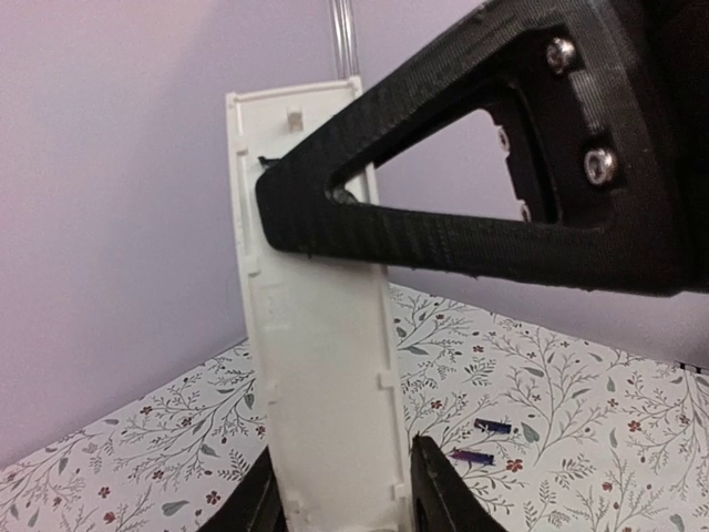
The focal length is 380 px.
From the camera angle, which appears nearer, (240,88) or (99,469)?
(99,469)

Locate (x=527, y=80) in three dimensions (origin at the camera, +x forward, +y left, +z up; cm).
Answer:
(6.5, -3.6, 3.7)

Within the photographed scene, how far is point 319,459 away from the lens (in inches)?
2.89

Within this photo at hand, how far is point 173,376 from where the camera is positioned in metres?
0.53

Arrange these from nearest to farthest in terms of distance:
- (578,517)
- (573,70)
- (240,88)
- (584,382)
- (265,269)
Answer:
1. (573,70)
2. (265,269)
3. (578,517)
4. (584,382)
5. (240,88)

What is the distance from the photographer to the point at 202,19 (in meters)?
0.45

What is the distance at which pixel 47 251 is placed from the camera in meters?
0.37

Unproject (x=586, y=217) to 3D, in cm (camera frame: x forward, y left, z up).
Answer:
(6.2, -4.5, 0.8)

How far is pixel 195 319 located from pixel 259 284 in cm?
53.5

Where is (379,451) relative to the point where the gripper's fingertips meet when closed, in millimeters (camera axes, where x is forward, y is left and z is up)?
(-20, -6, 11)

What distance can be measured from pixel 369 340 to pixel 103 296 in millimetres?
497

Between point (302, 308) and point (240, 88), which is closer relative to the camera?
point (302, 308)

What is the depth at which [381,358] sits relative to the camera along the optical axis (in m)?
0.07

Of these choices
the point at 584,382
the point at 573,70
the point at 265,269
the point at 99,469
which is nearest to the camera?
the point at 573,70

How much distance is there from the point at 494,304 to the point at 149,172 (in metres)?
0.60

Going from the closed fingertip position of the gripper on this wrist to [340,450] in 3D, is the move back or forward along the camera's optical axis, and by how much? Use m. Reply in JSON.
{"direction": "back", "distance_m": 0.020}

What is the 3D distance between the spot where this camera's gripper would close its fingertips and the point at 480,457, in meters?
0.32

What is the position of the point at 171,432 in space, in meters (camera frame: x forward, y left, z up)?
(0.411, 0.230, -0.219)

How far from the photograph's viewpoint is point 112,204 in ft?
1.40

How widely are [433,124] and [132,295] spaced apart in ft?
1.69

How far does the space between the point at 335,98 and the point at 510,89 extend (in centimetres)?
3.8

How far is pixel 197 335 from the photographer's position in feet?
1.83

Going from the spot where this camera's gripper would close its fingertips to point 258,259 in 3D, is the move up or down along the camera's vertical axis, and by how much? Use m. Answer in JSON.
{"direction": "up", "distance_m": 0.052}

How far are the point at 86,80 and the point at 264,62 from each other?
0.29m

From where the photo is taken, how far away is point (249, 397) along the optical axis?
473mm

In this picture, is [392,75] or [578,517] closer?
[392,75]

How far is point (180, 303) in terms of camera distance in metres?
0.53
